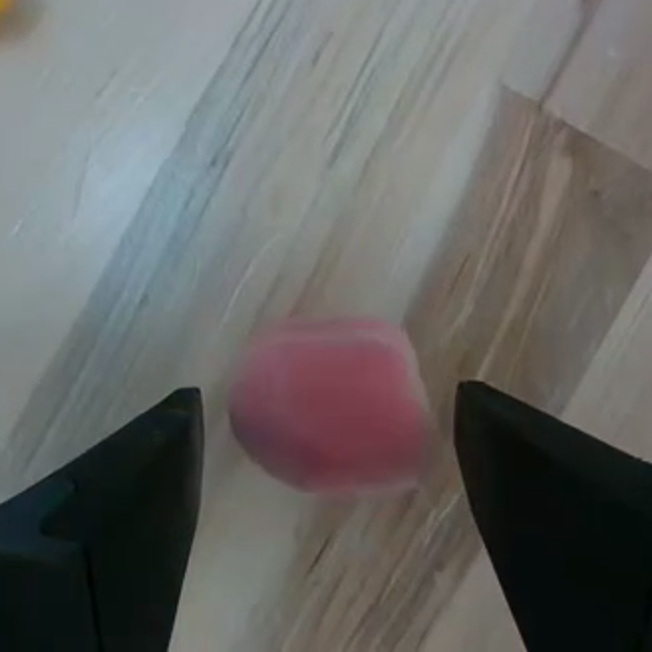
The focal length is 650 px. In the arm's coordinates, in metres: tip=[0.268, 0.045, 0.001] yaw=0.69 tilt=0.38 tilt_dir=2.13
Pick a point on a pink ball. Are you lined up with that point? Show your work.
Pink ball: pixel (328, 402)
Spot straight below the gripper: (326, 413)
Offset right in the picture ≈ -0.001 m
Offset up in the picture ≈ 0.003 m
Picture right, in the arm's axes = (cos(yaw), sin(yaw)) = (cos(0.69), sin(0.69)) = (0.771, 0.637)
Picture up, in the arm's axes = (-sin(yaw), cos(yaw)) = (-0.637, 0.771)
Move = offset right * picture right + offset up * picture up = -0.001 * (0.771, 0.637) + 0.003 * (-0.637, 0.771) = (-0.003, 0.002) m
Target = tip + move = (0.268, 0.045) + (-0.003, 0.002) = (0.265, 0.047) m
Distance to move = sqrt((-0.003)^2 + 0.002^2) = 0.004 m
Lined up (within 0.02 m)? 0.004 < 0.02, so yes
